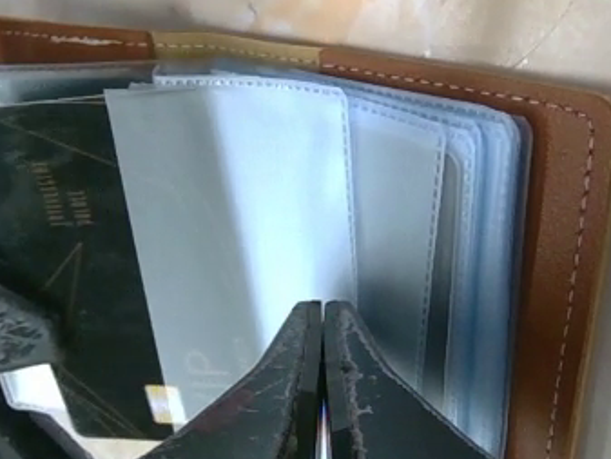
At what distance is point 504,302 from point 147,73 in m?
0.080

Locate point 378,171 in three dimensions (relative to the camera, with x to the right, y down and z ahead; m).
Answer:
(0.013, -0.010, 0.135)

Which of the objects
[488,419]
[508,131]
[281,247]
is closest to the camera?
[508,131]

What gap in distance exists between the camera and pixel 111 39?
0.564 ft

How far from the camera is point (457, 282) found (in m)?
0.130

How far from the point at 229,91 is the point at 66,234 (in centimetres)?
5.2

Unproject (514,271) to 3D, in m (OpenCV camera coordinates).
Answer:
(0.033, 0.007, 0.124)

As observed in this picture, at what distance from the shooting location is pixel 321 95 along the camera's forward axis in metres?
0.137

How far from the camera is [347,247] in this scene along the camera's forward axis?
0.476ft

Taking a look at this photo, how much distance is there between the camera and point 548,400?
0.128 metres

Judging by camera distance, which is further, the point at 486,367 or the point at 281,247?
the point at 281,247

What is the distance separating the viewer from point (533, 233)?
12.1cm

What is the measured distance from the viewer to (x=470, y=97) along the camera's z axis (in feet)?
0.403

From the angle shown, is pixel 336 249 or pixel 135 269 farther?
pixel 135 269

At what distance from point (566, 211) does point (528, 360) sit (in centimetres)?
2.7

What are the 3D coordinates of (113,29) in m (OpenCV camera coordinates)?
(-0.042, -0.044, 0.173)

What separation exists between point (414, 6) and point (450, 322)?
0.175 ft

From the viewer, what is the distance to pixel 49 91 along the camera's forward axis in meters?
0.157

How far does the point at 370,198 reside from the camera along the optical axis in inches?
5.43

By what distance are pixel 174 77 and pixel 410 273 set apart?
2.31 inches

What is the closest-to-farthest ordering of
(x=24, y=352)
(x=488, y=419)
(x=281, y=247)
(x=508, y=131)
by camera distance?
(x=508, y=131) < (x=488, y=419) < (x=281, y=247) < (x=24, y=352)

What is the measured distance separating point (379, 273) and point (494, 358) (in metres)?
0.025
